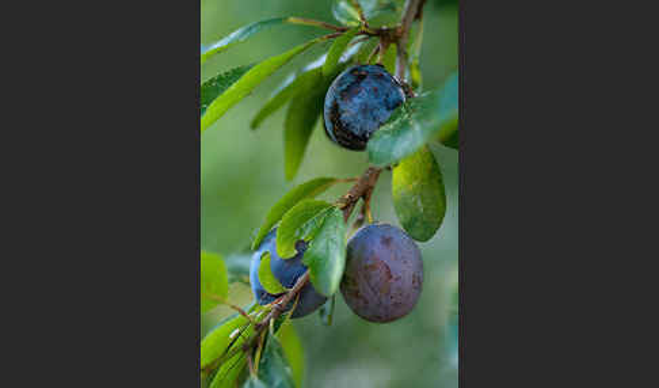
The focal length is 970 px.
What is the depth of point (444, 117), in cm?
20.8
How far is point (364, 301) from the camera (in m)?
0.244
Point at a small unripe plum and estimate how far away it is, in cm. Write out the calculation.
Location: (381, 273)
Edges: (381, 322), (383, 224)
Apparent size = sqrt((383 - 381)^2 + (322 - 224)^2) = 98 px
Physical size ≈ 2.5 cm
Depth = focal length * physical size / apparent size = 970 * 2.5 / 98 = 24.7 cm
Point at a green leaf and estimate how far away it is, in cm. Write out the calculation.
Location: (250, 83)
Edges: (201, 120), (324, 37)
Apparent size = sqrt((324 - 201)^2 + (120 - 37)^2) = 148 px
Physical size ≈ 4.0 cm
Depth = focal length * physical size / apparent size = 970 * 4.0 / 148 = 26.2 cm
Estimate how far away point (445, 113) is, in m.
0.208
